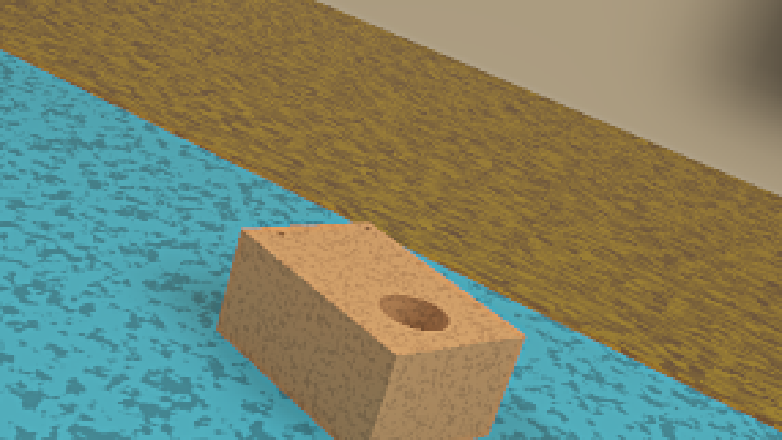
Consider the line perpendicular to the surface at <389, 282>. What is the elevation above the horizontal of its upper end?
~88 deg

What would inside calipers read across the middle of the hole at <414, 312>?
~4 cm

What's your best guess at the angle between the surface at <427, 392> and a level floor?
~90 deg

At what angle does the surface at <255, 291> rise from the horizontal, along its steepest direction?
~90 deg

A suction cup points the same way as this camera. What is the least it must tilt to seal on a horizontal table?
~70 deg

